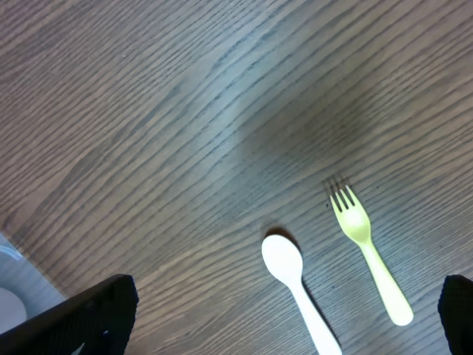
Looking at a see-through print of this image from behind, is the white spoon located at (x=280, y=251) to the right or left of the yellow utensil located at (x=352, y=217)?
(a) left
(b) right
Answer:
(b)
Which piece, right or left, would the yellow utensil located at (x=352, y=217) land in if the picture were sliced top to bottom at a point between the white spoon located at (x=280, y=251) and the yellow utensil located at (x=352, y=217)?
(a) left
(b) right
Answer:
(b)
